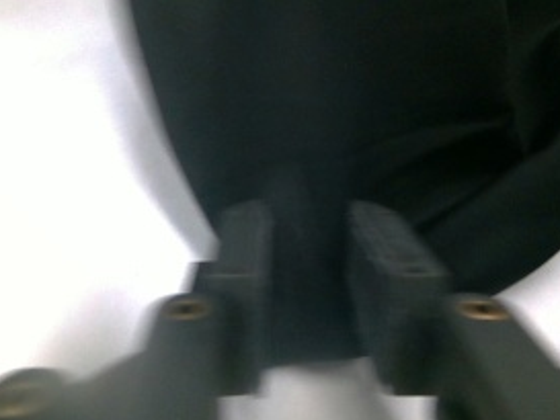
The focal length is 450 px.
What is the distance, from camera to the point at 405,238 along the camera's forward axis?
0.083m

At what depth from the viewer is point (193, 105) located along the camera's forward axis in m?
0.111

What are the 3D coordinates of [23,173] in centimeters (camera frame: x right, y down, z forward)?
(-7.8, -1.1, 13.2)

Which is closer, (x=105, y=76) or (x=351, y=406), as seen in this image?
(x=351, y=406)

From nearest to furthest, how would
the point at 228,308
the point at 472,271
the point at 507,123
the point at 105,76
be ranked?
1. the point at 228,308
2. the point at 472,271
3. the point at 507,123
4. the point at 105,76

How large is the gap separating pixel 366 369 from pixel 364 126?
0.057 m

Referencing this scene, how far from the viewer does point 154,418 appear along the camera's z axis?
0.049 m

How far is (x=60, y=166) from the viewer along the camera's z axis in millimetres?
133

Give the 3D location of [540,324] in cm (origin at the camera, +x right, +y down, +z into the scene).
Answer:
(5.6, 2.5, 9.8)

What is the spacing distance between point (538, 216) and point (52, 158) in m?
0.133

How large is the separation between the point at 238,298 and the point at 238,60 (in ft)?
0.204

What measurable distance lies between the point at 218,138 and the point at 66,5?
0.104m

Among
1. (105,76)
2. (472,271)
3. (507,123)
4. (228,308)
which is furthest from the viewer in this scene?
(105,76)

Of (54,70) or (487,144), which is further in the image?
(54,70)

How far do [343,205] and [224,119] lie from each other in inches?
1.42

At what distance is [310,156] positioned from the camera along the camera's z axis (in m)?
0.109

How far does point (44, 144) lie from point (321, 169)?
0.089m

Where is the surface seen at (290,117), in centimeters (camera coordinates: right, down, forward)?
(0.2, -2.2, 10.9)

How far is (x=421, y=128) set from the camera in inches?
4.50

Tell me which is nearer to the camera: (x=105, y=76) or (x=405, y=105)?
(x=405, y=105)

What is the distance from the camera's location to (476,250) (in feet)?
0.315

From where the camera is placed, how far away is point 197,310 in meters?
0.067

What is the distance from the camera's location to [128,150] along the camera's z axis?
135mm
